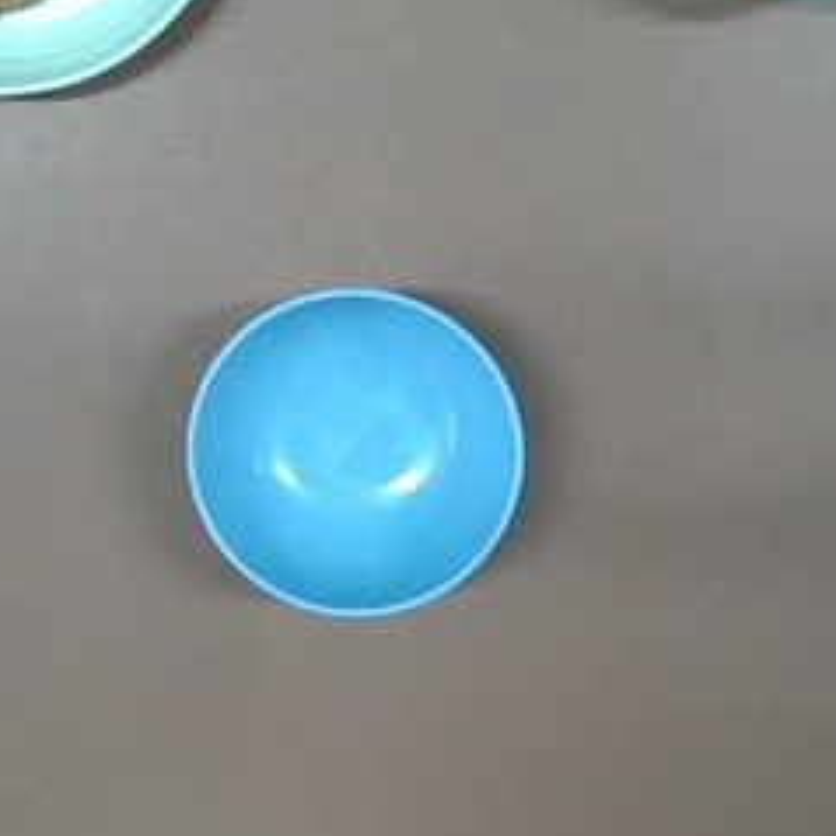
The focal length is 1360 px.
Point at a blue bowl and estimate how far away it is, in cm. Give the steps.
Position in the image: (351, 442)
Opposite edges: (190, 452), (522, 452)
Apparent size = 522 − 190 = 332 px
Physical size ≈ 13.8 cm
Depth = focal length × physical size / apparent size = 1360 × 13.8 / 332 = 56.5 cm
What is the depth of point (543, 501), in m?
0.606
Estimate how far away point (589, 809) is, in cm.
63.4
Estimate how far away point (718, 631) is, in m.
0.614
